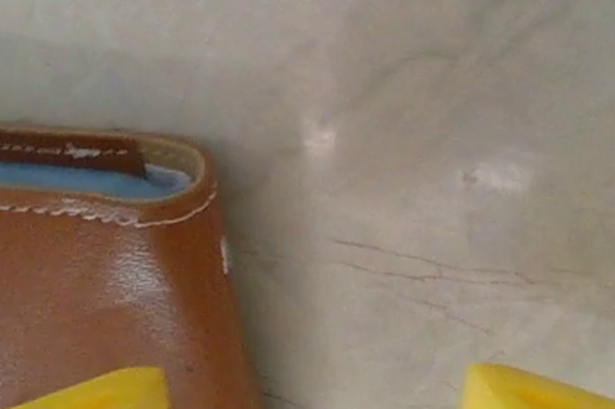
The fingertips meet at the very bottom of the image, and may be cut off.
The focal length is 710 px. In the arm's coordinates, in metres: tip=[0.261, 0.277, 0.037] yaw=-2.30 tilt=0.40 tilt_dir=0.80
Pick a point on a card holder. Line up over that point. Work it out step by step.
Card holder: at (0, 295)
Where the gripper would land: (374, 288)
Gap right in the picture ≈ -0.057 m
Gap up in the picture ≈ -0.001 m
Picture right, in the arm's axes = (cos(yaw), sin(yaw)) = (cos(-2.30), sin(-2.30)) = (-0.666, -0.746)
Picture up, in the arm's axes = (-sin(yaw), cos(yaw)) = (0.746, -0.666)
Move = gap right × picture right + gap up × picture up = -0.057 × (-0.666, -0.746) + (-0.001) × (0.746, -0.666) = (0.037, 0.043) m
Target = tip + move = (0.261, 0.277) + (0.037, 0.043) = (0.298, 0.320) m
Length of the move = √(0.037² + 0.043²) = 0.057 m
Lined up already (within 0.02 m)? 0.057 ≥ 0.02, so no
